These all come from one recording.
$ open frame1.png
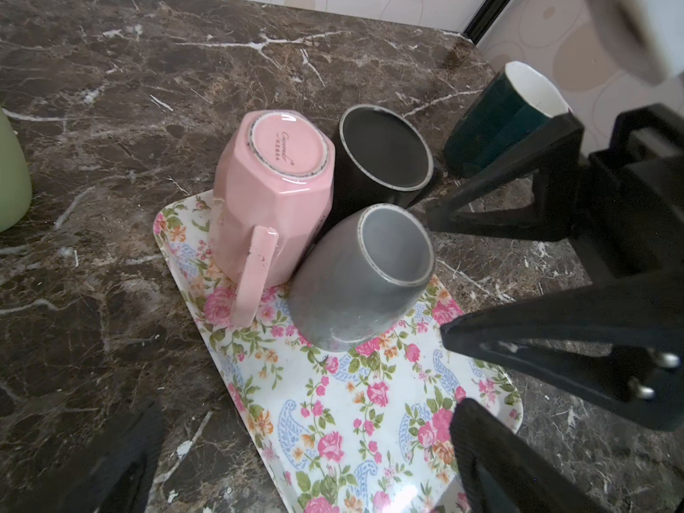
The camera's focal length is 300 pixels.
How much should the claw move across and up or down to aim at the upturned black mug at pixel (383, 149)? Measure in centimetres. 6.1 cm to the right, 5.1 cm up.
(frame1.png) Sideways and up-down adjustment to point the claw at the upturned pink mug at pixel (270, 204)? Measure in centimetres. 1.7 cm to the left, 3.6 cm up.
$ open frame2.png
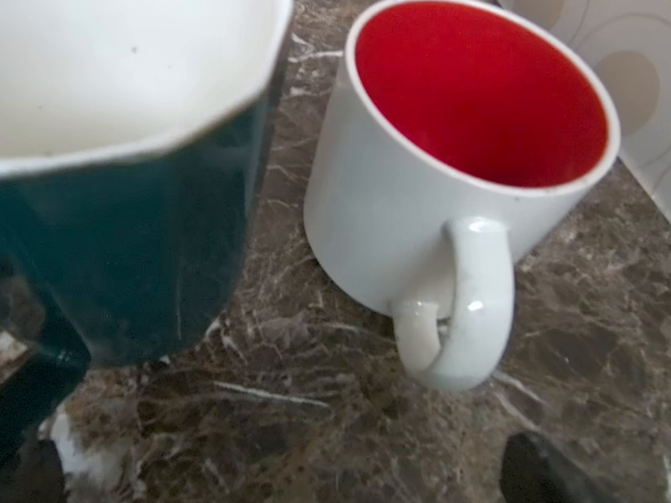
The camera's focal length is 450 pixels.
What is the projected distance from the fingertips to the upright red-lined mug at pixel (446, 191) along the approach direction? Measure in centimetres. 4.2 cm.
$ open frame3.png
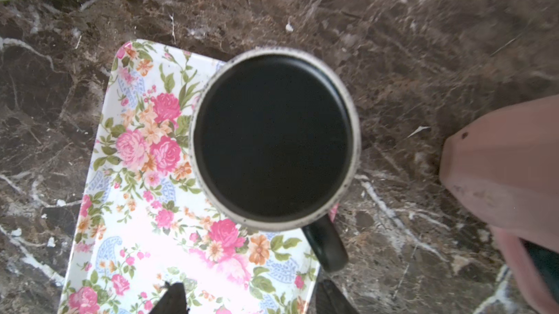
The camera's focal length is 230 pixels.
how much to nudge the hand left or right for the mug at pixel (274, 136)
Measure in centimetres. 1.2 cm to the right.
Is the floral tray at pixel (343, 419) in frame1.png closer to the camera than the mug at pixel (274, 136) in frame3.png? No.
